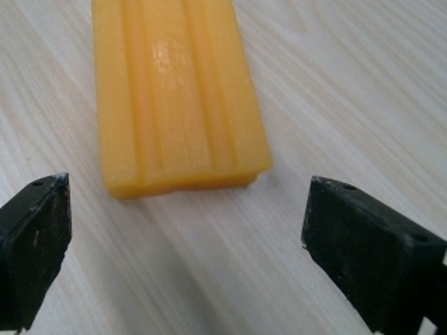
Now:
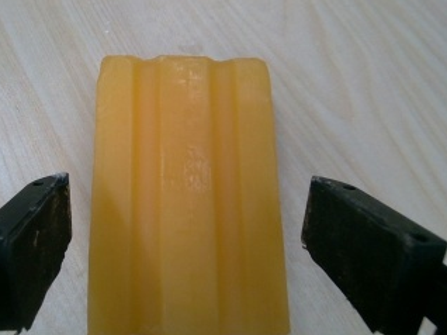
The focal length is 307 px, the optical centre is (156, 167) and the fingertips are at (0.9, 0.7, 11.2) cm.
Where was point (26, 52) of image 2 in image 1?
[28, 9]
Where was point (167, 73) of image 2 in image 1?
out of view
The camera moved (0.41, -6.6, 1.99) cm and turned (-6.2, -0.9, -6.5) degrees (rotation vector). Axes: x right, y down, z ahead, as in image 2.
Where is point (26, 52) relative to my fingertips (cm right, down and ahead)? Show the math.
In image 1: (28, 9)
Lens distortion: small
Without the rotation = (28, 9) rotated by (6.2, 0.9, 6.5) degrees = (47, -49)
Shift in y = -49 - 52 = -101 px
Pixels from centre = -49 - 167 = -216 px
Depth = (focal length × move down - pixels from centre × move ahead) / shift = (307 × (-6.6) - (-216) × 1.99) / (-101) = (-2026.2 - (-429.84)) / (-101) = -1596.36 / (-101) = 15.8 cm
Right of the camera = (x - centre x) × depth / focal length = (26 - 156) × 15.8 / 307 = -6.7 cm
Down from the camera = (y - centre y) × depth / focal length = (52 - 167) × 15.8 / 307 = -5.9 cm
From the fingertips = (right, down, depth) - fingertips = (-6.7, -5.9, 15.8) - (0.9, 0.7, 11.2) = (-7.6, -6.6, 4.6) cm
Would closing now pinch that exact spot? no
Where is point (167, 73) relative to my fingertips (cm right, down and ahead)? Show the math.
In image 1: out of view, so can't triangulate
Estimated depth ≈ 12.3 cm
Right of the camera = (x - centre x) × depth / focal length = (167 - 156) × 12.3 / 307 = 0.4 cm
Down from the camera = (y - centre y) × depth / focal length = (73 - 167) × 12.3 / 307 = -3.8 cm
From the fingertips = (right, down, depth) - fingertips = (0.4, -3.8, 12.3) - (0.9, 0.7, 11.2) = (-0.5, -4.5, 1.1) cm
Would closing now pinch that exact spot? no
